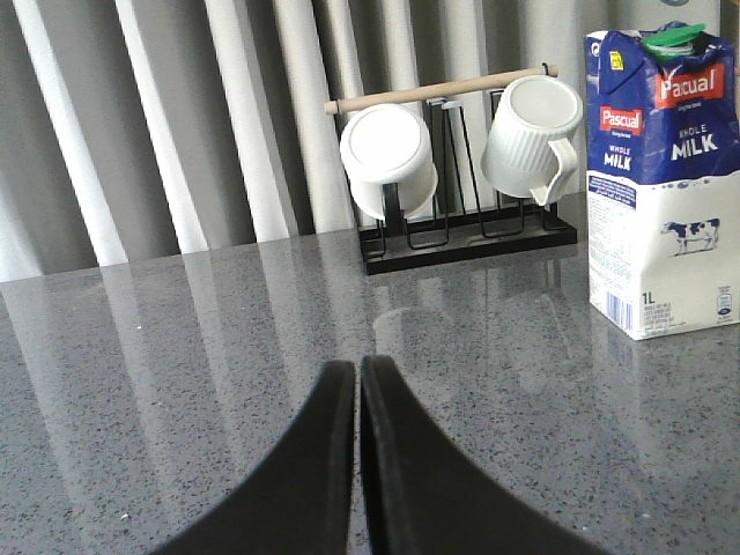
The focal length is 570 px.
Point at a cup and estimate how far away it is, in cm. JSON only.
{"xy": [530, 158], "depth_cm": 53.7}
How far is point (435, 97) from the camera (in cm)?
59.6
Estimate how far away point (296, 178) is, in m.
0.77
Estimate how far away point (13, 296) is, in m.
0.72
